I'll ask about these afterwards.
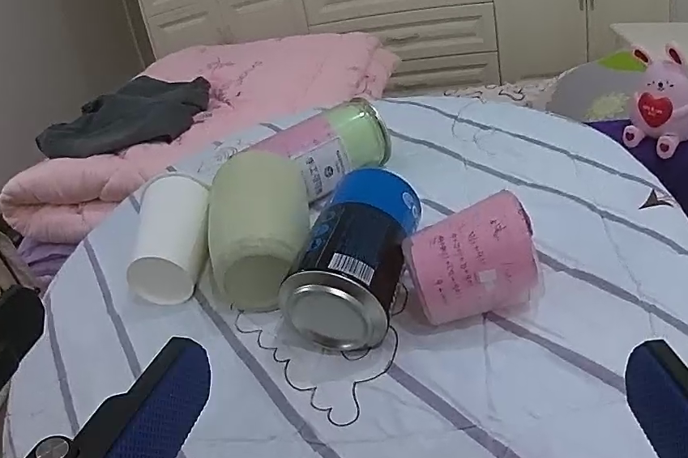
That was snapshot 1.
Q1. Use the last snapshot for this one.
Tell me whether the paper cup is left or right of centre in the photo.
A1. Right.

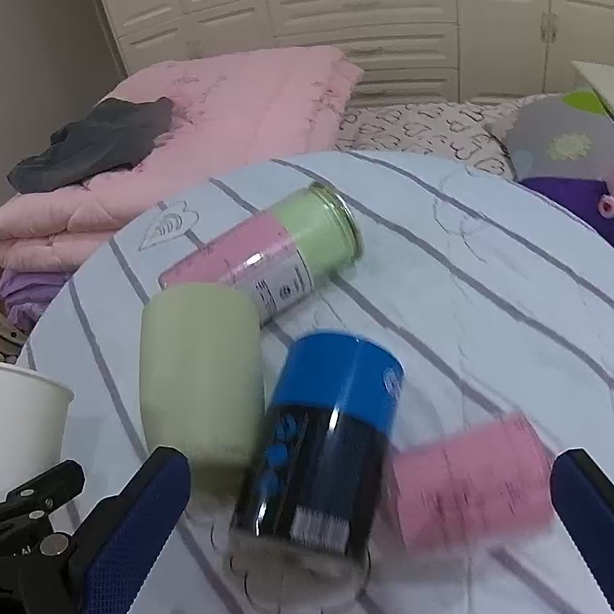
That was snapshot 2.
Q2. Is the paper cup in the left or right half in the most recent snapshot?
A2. Left.

